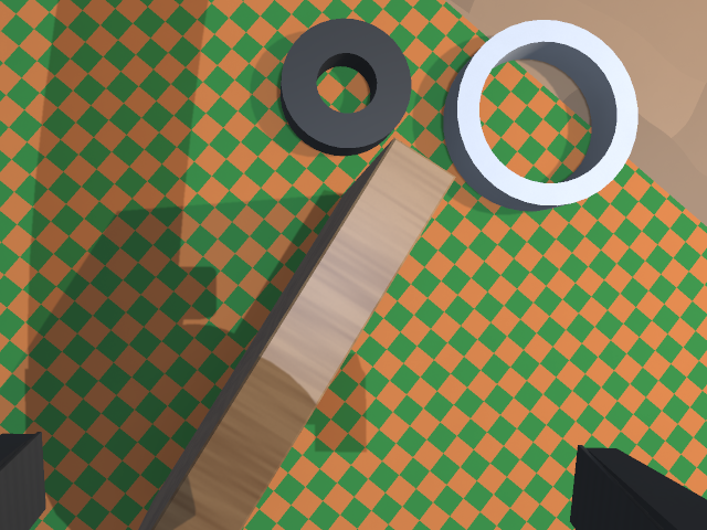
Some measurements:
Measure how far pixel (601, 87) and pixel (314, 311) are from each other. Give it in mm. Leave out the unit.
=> 232
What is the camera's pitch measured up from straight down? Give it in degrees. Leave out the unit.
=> 9
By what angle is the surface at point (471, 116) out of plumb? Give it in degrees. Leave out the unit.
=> 90
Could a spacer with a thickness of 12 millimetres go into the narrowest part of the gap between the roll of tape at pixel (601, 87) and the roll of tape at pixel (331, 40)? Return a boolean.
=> True
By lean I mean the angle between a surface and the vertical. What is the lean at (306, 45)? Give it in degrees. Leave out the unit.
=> 90
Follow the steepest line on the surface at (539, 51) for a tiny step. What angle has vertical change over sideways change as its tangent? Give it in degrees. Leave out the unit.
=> 90
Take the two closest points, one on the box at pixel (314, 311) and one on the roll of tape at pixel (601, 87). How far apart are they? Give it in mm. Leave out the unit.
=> 51
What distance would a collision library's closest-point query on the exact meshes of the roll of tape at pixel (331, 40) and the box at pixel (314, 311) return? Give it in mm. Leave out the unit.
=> 21
